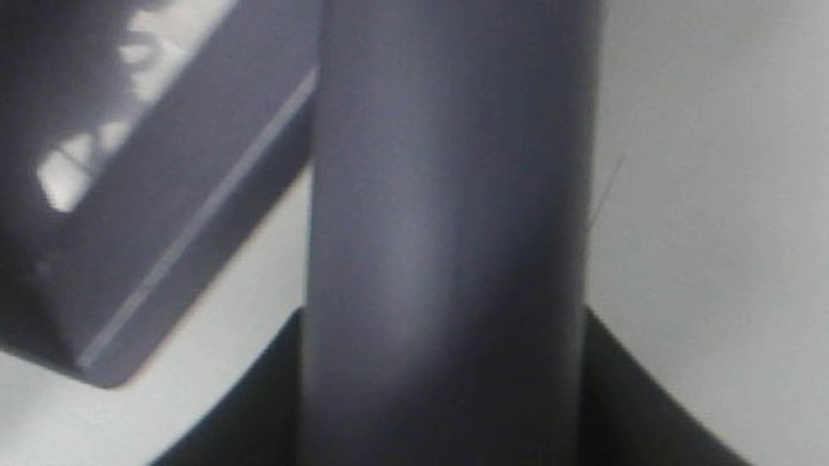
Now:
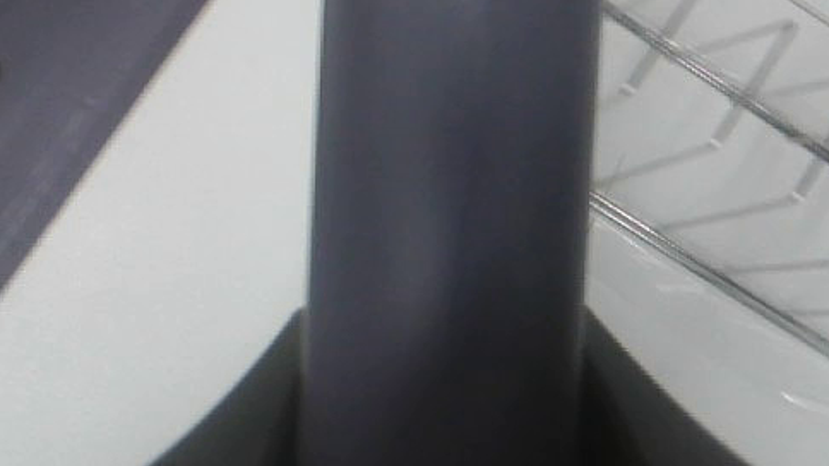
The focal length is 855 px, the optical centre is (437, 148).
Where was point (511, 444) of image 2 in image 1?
moved
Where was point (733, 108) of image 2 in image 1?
out of view
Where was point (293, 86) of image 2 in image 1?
out of view
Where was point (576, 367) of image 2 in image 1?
on the gripper
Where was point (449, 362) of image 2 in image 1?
moved
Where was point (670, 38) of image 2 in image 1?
out of view
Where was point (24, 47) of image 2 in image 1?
out of view
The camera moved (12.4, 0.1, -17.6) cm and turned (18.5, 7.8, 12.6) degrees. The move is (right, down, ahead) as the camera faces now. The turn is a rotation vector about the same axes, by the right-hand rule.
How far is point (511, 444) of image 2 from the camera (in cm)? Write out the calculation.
In image 1: it moved, so can't triangulate
Depth by eye ≈ 9.1 cm
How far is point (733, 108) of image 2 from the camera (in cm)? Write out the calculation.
In image 1: out of view, so can't triangulate
Depth by eye ≈ 42.8 cm
